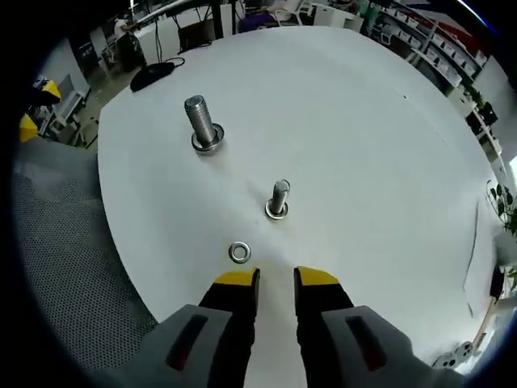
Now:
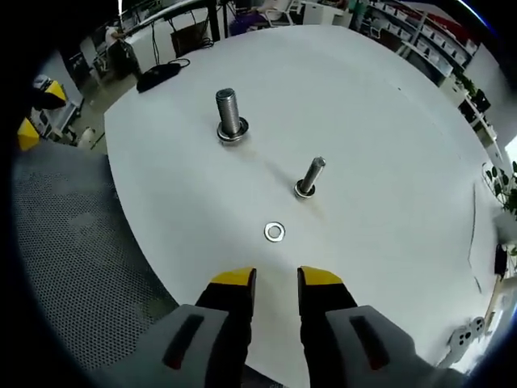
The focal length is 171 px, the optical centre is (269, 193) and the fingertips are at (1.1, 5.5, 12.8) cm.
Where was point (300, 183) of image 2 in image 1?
[270, 204]
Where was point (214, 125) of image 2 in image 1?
[190, 132]
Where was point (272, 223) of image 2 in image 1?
[238, 243]
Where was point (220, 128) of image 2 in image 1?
[196, 136]
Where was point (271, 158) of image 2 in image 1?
[245, 171]
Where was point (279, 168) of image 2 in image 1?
[252, 183]
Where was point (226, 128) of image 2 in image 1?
[200, 137]
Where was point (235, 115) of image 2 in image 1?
[207, 122]
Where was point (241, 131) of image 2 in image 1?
[216, 139]
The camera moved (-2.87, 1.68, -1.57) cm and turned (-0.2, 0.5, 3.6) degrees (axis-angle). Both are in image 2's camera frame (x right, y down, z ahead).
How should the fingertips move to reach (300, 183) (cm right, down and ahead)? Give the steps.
Same point in image 1: (270, 204)
Lens distortion: small
With the camera's turn undone = (270, 204) rotated by (0.2, -0.5, -3.6) degrees = (269, 203)
Parallax in x = 269 - 300 = -31 px
Pixels from centre = 269 - 269 = 0 px
Depth = (focal length * move right - pixels from centre * move ahead) / parallax = (171 * (-2.87) - 0 * (-1.57)) / (-31) = (-490.77 - 0) / (-31) = -490.77 / (-31) = 15.8 cm
Right of the camera = (x - centre x) * depth / focal length = (300 - 269) * 15.8 / 171 = 2.9 cm
Down from the camera = (y - centre y) * depth / focal length = (183 - 193) * 15.8 / 171 = -0.9 cm
Offset = (right, down, depth) - fingertips = (2.9, -0.9, 15.8) - (1.1, 5.5, 12.8) = (1.8, -6.4, 3.0) cm
Between the fingers? no
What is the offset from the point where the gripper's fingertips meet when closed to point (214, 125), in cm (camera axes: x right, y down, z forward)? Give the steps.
Same point in image 1: (190, 132)
Lens distortion: too large to triangulate
Depth ~ 20.3 cm
Right of the camera ~ -7.2 cm
Down from the camera ~ -8.8 cm
Offset = (right, down, depth) - fingertips = (-7.2, -8.8, 20.3) - (1.1, 5.5, 12.8) = (-8.3, -14.3, 7.5) cm
Between the fingers? no
